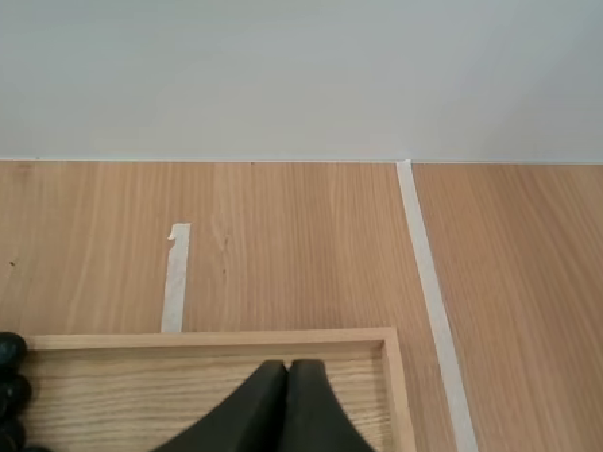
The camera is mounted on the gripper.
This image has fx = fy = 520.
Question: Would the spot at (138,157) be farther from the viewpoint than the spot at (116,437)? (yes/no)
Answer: Yes

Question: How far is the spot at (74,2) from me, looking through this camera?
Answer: 0.298 metres

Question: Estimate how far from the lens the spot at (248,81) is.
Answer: 0.345 metres

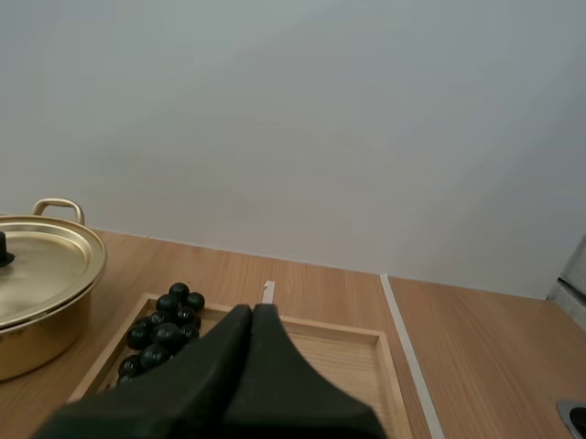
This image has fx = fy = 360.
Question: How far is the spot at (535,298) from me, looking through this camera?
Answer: 0.540 metres

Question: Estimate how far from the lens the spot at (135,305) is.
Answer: 0.356 metres

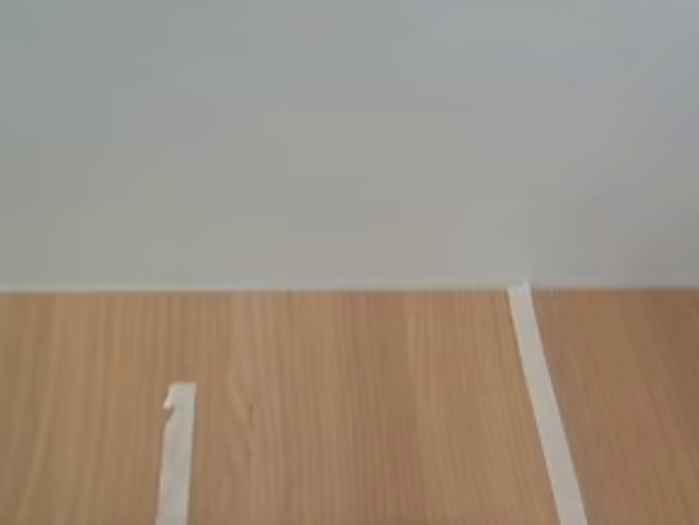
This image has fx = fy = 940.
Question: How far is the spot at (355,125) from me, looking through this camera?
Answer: 0.407 metres

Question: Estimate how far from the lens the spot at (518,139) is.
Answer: 0.416 metres

